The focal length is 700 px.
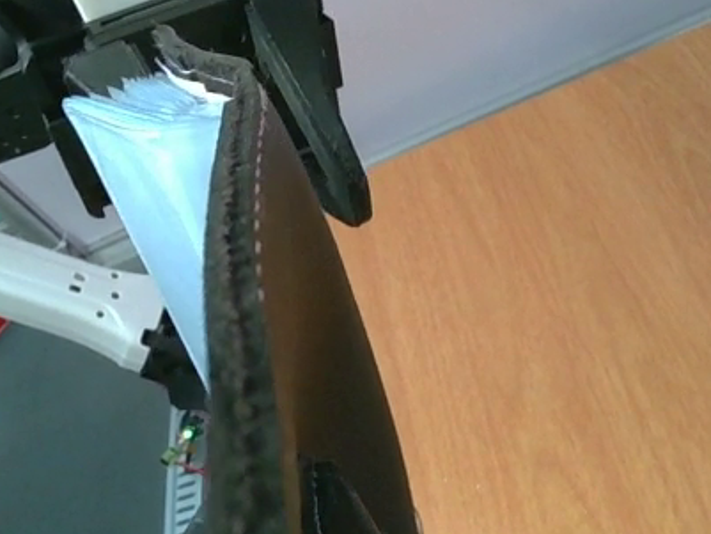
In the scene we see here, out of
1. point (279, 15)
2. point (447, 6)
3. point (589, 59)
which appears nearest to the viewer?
point (279, 15)

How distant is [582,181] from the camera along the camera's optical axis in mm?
631

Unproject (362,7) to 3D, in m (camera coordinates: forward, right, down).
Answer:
(0.693, 0.007, -0.258)

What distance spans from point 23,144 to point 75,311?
0.643 feet

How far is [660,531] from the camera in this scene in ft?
1.481

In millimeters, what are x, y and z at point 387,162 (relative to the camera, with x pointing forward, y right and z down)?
(748, 33, -111)

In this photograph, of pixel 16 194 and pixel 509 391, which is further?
pixel 16 194

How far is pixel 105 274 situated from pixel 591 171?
42.2 cm

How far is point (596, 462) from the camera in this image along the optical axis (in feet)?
1.606

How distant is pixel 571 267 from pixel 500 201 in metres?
0.101

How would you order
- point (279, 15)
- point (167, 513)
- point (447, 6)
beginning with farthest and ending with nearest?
point (447, 6) → point (167, 513) → point (279, 15)

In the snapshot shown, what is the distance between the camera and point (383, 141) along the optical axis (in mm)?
821

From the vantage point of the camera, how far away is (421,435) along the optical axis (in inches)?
21.68

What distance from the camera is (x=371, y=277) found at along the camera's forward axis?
66.3 centimetres

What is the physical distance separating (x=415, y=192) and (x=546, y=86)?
0.607 ft

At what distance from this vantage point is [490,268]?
61.6 centimetres

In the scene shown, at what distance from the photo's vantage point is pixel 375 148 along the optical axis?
0.824 metres

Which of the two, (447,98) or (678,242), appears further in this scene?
(447,98)

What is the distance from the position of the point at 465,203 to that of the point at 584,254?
0.127m

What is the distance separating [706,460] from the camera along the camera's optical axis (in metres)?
0.465

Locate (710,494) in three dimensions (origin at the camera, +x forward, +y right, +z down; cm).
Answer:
(45.3, 21.5, 13.9)

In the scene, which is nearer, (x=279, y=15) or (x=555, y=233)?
(x=279, y=15)

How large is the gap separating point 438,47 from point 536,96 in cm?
11.3
